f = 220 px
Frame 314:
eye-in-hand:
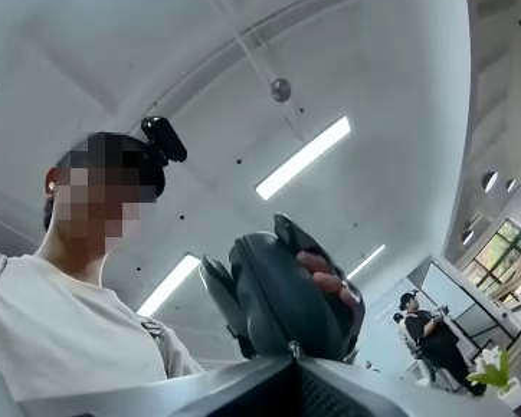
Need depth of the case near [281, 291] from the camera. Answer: 0.14 m
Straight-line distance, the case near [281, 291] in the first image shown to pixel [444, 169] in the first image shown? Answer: 3.80 m
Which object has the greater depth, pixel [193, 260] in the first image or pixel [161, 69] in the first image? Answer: pixel [193, 260] in the first image
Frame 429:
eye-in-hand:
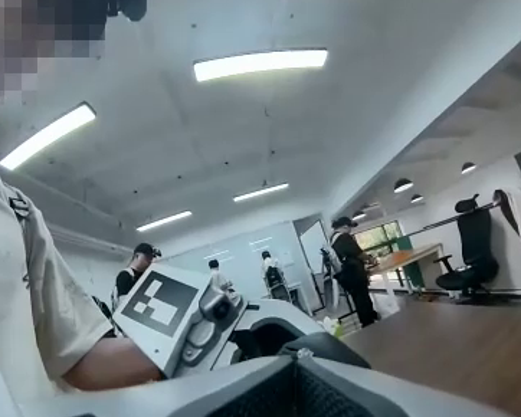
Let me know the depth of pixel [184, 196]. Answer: 5.48 m
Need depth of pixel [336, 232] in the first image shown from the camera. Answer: 4.40 m
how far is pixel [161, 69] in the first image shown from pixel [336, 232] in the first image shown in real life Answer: 3.99 m
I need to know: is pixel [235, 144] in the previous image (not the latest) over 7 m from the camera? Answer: nope
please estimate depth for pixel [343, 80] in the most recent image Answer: 3.20 m
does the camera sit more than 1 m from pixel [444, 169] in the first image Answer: yep
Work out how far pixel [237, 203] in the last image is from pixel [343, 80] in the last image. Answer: 3.78 m
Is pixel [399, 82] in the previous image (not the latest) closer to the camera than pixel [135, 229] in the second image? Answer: yep
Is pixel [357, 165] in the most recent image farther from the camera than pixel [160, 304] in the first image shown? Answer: yep
